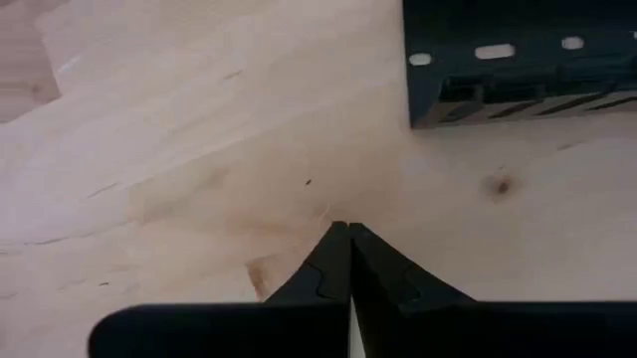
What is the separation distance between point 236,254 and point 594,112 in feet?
0.430

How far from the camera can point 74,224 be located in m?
0.124

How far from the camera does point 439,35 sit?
110 mm

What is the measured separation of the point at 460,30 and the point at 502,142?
0.041 metres

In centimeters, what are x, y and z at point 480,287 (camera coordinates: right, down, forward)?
(5.5, 3.7, 11.1)

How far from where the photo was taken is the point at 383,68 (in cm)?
11.2

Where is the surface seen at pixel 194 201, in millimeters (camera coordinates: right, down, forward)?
(-47, 7, 120)

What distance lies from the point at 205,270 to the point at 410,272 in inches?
3.21

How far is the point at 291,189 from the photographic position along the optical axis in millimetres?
116

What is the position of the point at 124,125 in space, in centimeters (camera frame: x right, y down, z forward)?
(-7.5, -2.2, 12.2)

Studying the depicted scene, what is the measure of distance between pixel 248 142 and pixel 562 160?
10.9 cm

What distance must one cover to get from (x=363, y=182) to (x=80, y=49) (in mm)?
120

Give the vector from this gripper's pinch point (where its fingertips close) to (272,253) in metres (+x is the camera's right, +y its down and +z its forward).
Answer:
(-0.028, 0.007, 0.008)

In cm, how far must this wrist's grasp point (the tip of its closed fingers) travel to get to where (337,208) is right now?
1.2

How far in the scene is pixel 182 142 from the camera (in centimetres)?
12.0

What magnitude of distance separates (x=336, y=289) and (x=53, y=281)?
0.418ft

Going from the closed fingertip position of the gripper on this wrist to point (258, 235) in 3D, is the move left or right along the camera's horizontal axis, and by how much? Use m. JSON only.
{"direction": "left", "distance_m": 0.033}

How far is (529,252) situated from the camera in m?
0.109

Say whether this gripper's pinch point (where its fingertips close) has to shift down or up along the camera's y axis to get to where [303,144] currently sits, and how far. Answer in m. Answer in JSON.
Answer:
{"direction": "up", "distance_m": 0.033}

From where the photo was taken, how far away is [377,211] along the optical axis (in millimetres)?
114

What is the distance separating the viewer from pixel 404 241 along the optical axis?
113 mm

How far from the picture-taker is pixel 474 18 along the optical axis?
109 millimetres
